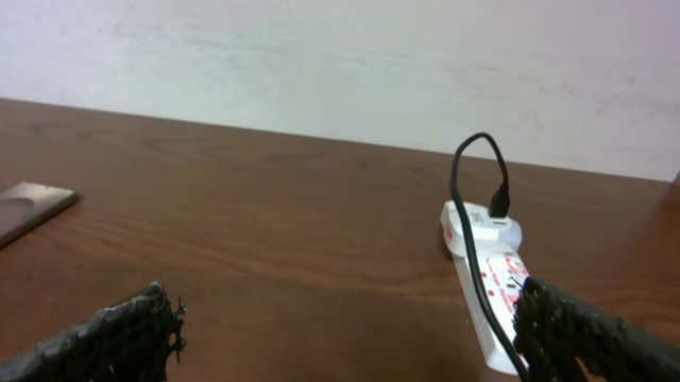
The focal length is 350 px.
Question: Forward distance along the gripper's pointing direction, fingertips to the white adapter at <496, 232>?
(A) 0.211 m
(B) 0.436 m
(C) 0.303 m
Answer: (A) 0.211 m

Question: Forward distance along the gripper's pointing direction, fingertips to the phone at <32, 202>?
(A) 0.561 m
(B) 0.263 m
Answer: (B) 0.263 m

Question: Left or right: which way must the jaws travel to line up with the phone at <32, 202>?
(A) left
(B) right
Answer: (A) left

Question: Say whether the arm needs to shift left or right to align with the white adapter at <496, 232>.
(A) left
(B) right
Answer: (B) right

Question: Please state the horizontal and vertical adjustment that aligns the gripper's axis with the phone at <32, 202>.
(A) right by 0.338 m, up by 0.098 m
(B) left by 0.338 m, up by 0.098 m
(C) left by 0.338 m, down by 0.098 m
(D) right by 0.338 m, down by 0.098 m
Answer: (C) left by 0.338 m, down by 0.098 m

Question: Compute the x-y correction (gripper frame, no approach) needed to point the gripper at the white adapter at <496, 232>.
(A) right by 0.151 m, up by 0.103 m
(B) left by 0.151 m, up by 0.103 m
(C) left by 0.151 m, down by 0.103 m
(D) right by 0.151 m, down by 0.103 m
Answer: (D) right by 0.151 m, down by 0.103 m

